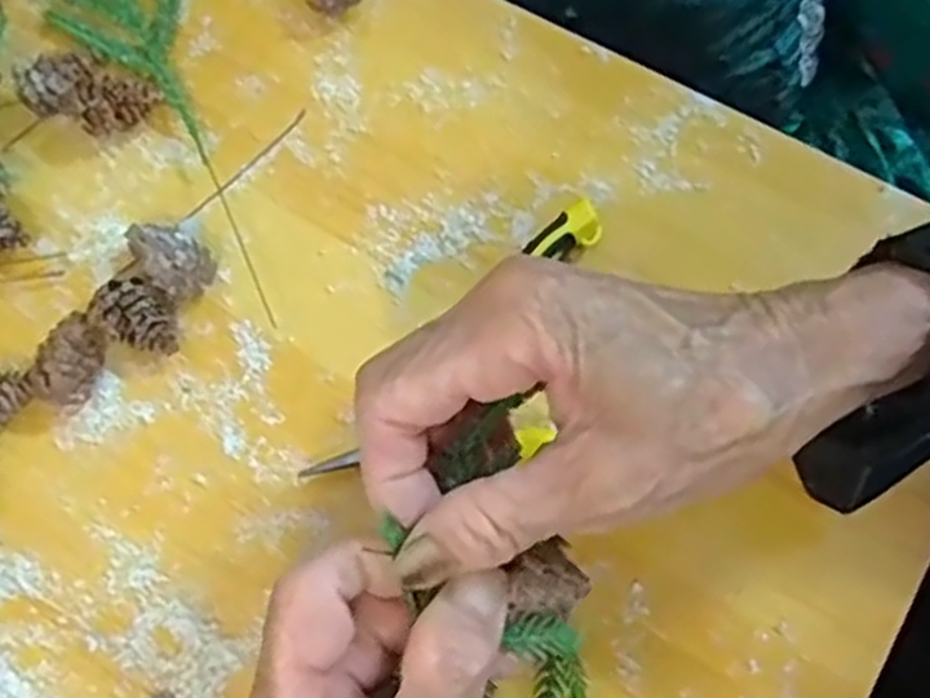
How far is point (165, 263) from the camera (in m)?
0.351
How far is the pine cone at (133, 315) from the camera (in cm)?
35.8
